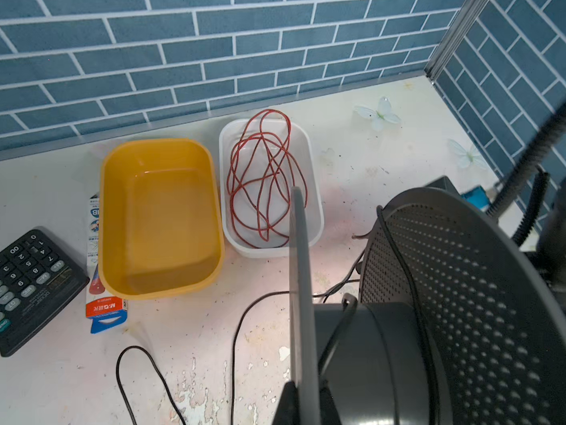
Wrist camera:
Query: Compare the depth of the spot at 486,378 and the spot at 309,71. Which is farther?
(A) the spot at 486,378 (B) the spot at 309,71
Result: (B)
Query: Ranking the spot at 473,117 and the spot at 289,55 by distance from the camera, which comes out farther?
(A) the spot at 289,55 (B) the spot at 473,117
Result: (B)
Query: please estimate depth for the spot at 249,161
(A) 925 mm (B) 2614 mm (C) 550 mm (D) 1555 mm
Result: (C)
